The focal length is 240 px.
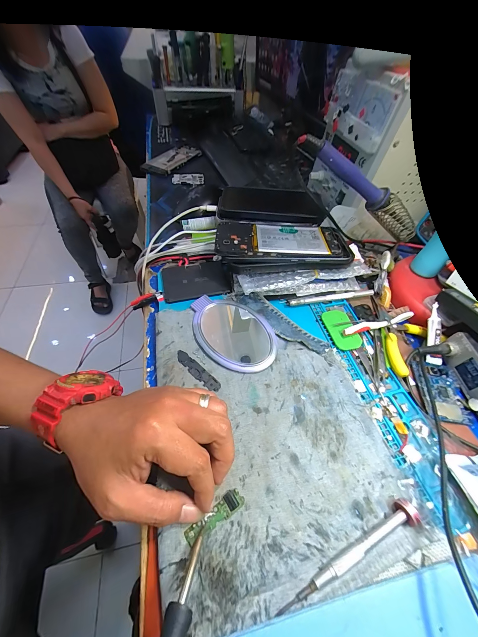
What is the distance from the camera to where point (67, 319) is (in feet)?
5.299

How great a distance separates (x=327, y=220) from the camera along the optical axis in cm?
35.6

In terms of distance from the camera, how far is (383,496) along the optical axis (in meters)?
0.203

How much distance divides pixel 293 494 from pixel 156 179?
615 mm

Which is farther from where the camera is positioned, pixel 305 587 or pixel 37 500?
pixel 37 500

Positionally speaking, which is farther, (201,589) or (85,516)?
(85,516)

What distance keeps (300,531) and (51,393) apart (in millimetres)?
232

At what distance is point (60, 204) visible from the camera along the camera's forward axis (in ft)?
3.247

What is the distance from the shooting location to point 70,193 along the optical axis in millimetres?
994

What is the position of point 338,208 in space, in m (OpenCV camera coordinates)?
(0.138, -0.153, 0.338)

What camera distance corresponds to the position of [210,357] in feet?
0.898

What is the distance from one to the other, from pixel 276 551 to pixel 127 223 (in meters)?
1.382

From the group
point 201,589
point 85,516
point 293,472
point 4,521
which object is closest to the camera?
point 201,589

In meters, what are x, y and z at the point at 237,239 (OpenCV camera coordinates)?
(-0.002, -0.102, 0.314)

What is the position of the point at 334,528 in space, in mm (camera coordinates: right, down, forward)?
(74, 164, 189)

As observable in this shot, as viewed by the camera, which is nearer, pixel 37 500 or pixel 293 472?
pixel 293 472

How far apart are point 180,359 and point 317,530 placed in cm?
19.2

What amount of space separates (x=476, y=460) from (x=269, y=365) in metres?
0.198

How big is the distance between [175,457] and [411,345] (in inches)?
11.57

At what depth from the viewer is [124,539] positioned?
0.775 m

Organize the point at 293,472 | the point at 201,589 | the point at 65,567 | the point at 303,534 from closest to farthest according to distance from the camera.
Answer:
the point at 201,589 < the point at 303,534 < the point at 293,472 < the point at 65,567

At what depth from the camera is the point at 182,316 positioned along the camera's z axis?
304mm

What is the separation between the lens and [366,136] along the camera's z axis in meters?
0.307
